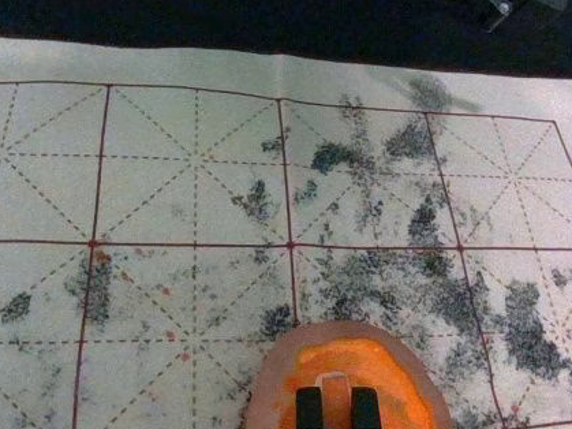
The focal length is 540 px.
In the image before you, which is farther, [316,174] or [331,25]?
[331,25]

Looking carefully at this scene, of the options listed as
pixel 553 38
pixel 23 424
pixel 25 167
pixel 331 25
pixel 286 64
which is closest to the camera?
pixel 23 424

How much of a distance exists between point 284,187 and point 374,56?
0.130 m

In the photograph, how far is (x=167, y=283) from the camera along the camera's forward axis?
0.859 ft

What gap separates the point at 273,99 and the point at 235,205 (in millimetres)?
81

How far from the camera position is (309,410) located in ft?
0.475

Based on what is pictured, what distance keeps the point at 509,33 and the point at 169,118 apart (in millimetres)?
269

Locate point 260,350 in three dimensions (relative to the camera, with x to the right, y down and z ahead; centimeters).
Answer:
(-1.2, 6.5, 25.4)

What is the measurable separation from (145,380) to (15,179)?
12.4 centimetres

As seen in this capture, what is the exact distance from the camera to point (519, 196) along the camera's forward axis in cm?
32.8

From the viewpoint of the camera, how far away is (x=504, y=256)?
0.997ft

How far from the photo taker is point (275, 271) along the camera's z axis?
27.5 centimetres

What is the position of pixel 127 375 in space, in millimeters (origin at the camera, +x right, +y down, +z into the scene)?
(-70, 71, 238)

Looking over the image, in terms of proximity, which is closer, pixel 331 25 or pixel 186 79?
pixel 186 79

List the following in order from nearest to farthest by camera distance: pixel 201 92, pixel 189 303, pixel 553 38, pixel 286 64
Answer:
1. pixel 189 303
2. pixel 201 92
3. pixel 286 64
4. pixel 553 38

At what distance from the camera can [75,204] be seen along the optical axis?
27.5 centimetres

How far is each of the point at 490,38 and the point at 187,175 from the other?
257 mm

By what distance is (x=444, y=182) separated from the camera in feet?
1.061

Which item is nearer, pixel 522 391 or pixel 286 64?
pixel 522 391

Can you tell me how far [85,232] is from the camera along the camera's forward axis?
10.57 inches

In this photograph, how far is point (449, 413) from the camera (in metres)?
0.253

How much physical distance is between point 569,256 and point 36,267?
29.1 cm

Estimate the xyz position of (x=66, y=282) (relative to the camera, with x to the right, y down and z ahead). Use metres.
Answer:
(-0.102, 0.032, 0.254)
